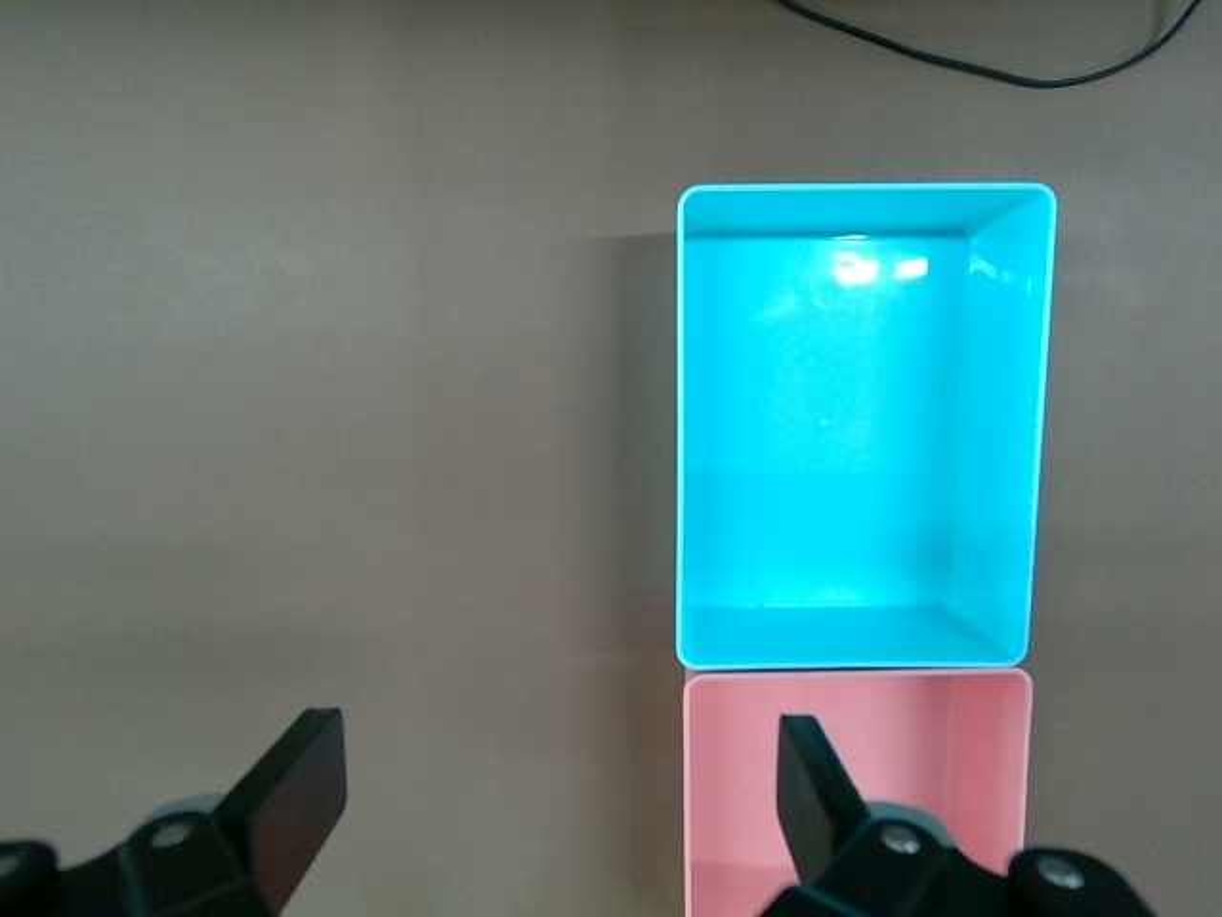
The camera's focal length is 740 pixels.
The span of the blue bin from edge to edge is 9.9 inches.
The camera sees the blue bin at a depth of 22.7 inches.
